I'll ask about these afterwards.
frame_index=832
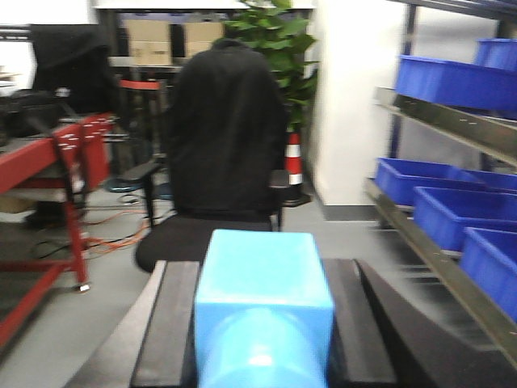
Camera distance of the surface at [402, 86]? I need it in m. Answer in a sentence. It's 1.85 meters away.
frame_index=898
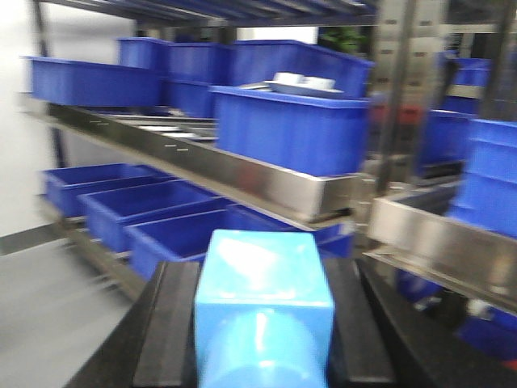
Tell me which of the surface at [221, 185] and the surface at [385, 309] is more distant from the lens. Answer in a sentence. The surface at [221, 185] is farther.
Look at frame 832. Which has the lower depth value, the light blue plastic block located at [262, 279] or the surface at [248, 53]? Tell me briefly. Going with the light blue plastic block located at [262, 279].
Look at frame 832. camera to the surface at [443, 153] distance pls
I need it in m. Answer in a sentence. The camera is 2.41 meters from the surface at [443, 153].
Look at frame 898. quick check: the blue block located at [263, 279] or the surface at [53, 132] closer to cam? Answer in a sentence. The blue block located at [263, 279] is nearer.
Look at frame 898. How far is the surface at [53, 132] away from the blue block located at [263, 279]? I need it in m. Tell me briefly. 2.26 meters or so.
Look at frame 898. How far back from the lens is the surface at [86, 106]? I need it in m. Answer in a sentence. It's about 1.64 meters away.
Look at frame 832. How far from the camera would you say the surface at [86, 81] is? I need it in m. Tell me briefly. About 1.96 meters.
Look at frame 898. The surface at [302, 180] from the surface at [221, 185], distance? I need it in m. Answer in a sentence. I'd say 0.21 meters.
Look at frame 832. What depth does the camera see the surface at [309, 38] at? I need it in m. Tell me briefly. Approximately 2.74 meters.
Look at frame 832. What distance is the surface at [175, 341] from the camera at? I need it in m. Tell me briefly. Roughly 0.08 meters.
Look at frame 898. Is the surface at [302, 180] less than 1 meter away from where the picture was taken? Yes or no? yes
